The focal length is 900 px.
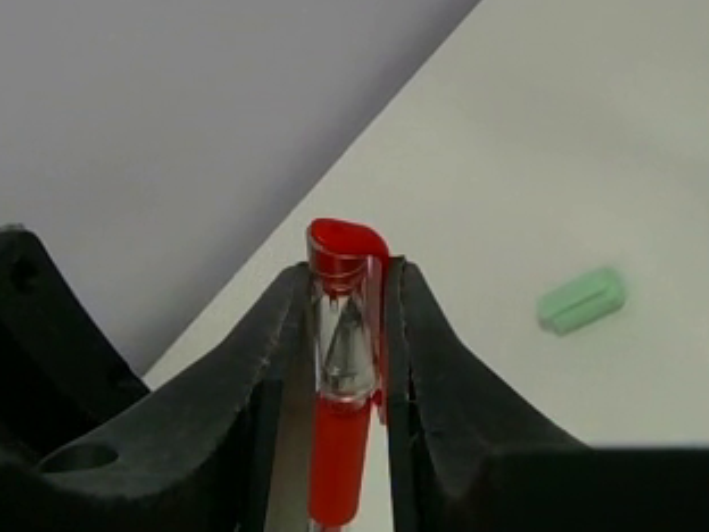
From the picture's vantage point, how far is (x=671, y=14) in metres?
0.56

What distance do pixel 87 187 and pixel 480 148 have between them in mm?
284

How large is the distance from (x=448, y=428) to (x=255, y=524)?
0.74 inches

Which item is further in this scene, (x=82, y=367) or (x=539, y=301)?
(x=539, y=301)

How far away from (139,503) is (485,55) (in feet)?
2.09

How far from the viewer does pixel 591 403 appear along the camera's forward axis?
45.9 cm

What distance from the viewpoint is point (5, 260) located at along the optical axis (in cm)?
20.1

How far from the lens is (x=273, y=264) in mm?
678

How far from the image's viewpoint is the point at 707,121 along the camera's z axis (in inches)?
19.72

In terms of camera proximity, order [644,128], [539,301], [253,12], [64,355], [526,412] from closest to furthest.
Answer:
[526,412] < [64,355] < [539,301] < [644,128] < [253,12]

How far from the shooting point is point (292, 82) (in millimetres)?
684

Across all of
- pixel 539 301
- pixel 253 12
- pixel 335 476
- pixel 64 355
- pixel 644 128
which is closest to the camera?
pixel 335 476

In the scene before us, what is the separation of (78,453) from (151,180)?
0.61 meters

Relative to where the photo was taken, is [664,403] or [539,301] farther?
[539,301]

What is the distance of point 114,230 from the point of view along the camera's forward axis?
0.68 metres

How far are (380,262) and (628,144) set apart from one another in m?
0.43

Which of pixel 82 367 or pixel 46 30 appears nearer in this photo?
pixel 82 367

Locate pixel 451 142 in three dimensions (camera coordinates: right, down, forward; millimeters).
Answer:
(68, -87, 625)

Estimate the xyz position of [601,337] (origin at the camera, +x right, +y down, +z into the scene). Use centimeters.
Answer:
(13.0, 3.7, 47.4)

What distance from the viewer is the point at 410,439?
0.266ft

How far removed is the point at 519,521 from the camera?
0.109 ft

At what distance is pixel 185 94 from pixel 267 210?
0.12m

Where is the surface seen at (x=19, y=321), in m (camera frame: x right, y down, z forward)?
(-0.072, 0.012, 0.199)
